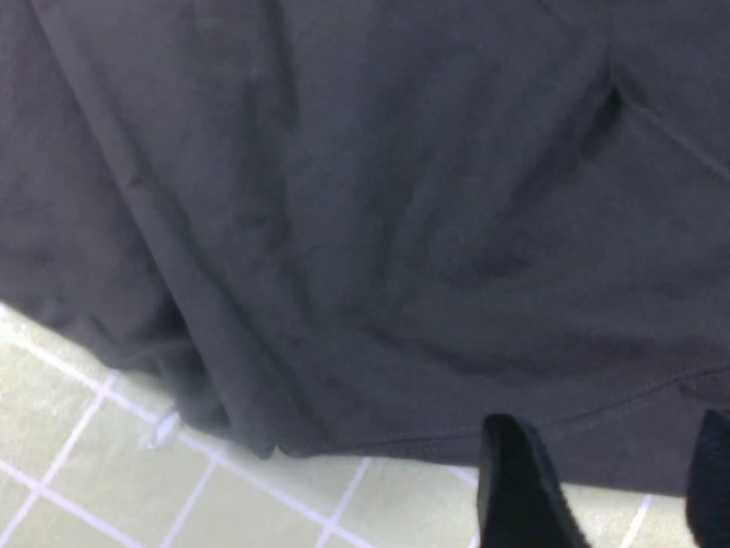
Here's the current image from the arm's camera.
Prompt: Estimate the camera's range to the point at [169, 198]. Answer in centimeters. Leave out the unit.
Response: 26.9

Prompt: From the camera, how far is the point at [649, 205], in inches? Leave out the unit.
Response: 10.9

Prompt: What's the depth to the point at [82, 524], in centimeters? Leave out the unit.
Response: 25.1

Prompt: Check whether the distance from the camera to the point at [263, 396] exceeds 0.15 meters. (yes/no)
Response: Yes

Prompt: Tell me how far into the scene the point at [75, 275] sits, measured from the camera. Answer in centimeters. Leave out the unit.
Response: 26.3

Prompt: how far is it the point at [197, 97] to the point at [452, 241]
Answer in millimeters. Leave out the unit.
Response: 116

